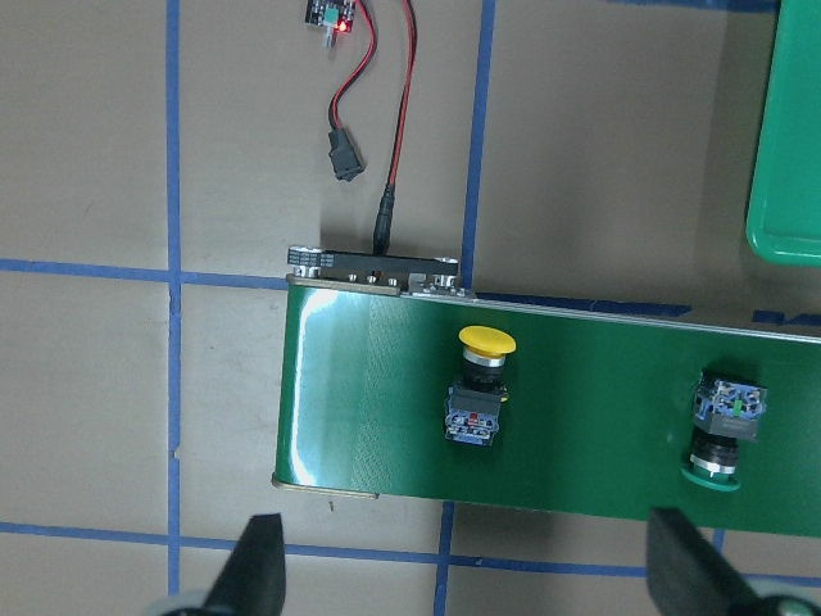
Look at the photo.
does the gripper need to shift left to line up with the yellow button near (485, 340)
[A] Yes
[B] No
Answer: B
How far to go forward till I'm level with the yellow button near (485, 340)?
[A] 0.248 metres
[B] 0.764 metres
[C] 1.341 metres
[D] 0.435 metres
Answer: A
